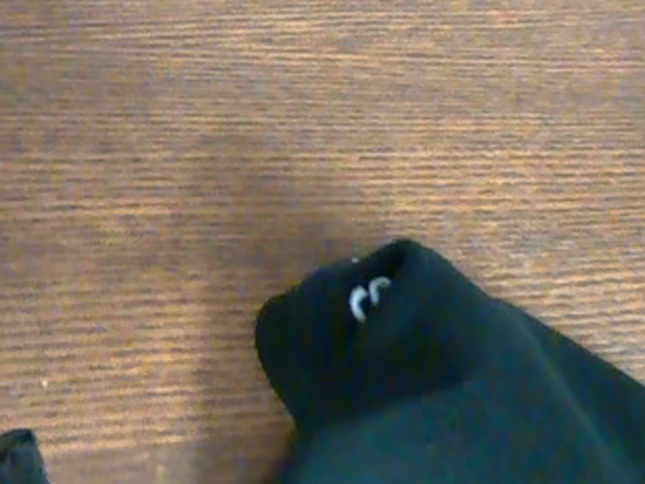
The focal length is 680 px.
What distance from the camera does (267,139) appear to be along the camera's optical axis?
16.2 cm

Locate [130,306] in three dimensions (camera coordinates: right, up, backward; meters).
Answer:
(-0.042, -0.014, -0.153)

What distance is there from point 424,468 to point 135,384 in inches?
2.58

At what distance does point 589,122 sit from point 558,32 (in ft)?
0.08

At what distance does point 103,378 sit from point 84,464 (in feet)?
0.06

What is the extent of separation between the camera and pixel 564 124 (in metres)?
0.17

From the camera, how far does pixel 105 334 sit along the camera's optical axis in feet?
0.50

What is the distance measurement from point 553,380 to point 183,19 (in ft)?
0.40

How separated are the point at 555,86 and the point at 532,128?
0.046 ft

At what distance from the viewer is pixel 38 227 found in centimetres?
15.3

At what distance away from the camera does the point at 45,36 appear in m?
0.16

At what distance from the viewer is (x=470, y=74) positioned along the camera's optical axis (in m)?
0.17

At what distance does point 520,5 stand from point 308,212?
3.17 inches

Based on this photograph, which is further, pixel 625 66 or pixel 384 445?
pixel 625 66

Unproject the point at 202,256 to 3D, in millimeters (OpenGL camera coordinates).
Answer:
(-27, -3, -156)

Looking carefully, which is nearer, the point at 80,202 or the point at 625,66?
the point at 80,202

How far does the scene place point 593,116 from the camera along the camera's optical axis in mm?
175

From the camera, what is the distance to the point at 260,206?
15.9cm

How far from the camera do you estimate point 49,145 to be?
15.5 centimetres

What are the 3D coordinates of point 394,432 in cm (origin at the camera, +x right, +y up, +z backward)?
(1.6, -4.2, -15.0)
